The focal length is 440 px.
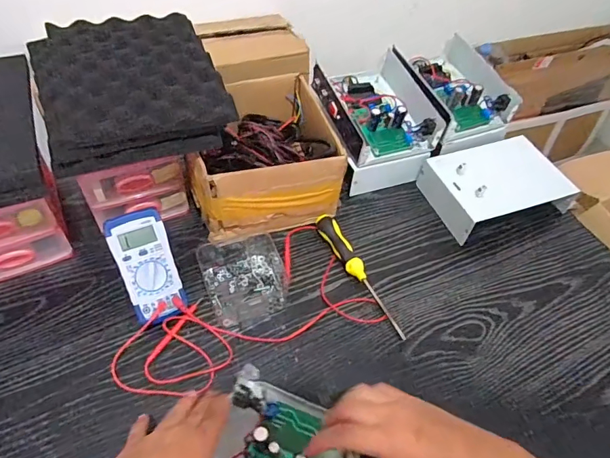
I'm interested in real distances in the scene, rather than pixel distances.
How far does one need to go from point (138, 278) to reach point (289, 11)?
0.943 metres

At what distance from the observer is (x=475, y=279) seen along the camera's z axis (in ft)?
2.134

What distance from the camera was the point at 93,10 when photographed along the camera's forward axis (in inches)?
50.76

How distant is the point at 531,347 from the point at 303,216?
363 mm

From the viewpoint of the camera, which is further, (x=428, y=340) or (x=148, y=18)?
(x=148, y=18)

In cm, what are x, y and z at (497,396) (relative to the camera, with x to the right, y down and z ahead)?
(23.7, 20.7, 54.1)

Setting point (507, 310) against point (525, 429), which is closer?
point (525, 429)

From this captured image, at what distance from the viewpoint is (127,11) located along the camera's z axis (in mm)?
1272

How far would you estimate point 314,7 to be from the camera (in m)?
1.179

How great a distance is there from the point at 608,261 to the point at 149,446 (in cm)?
69.8

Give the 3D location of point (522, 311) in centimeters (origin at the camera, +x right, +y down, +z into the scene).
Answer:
(30.8, 11.7, 62.2)

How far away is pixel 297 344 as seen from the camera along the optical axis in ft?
1.855

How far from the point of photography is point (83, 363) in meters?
0.533

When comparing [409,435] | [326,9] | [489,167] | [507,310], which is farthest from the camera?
[326,9]

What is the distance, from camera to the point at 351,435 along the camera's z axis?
38.0 centimetres

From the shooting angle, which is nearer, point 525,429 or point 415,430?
point 415,430

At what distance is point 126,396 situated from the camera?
1.679 feet

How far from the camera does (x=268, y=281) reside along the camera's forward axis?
2.006ft

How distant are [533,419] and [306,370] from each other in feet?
0.927

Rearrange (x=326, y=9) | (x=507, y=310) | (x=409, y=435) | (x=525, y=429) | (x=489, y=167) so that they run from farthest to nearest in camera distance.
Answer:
(x=326, y=9) → (x=489, y=167) → (x=507, y=310) → (x=525, y=429) → (x=409, y=435)

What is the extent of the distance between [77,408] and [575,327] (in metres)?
0.654

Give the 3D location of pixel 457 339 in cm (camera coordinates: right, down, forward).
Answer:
(20.2, 14.7, 58.4)

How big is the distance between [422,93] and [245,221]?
1.178 ft
